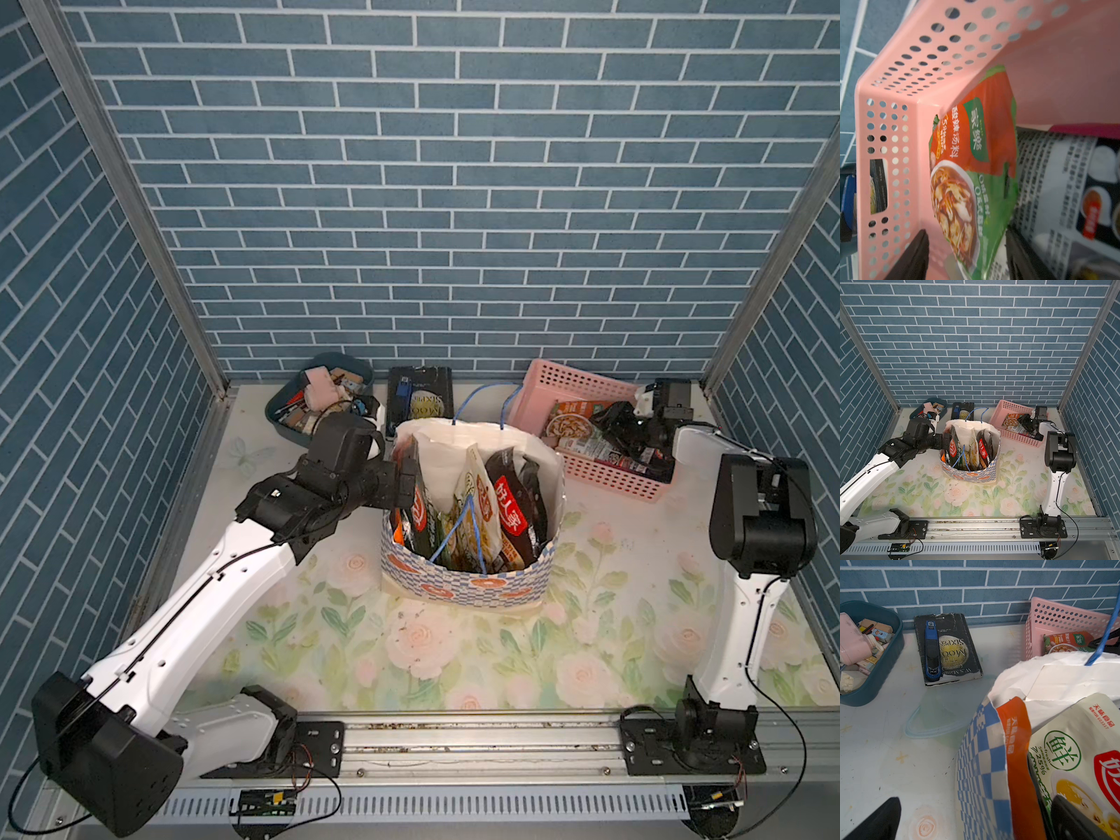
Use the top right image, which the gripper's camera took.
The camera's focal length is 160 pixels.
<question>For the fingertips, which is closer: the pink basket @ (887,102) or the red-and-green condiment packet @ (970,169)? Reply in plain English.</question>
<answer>The red-and-green condiment packet is nearest.</answer>
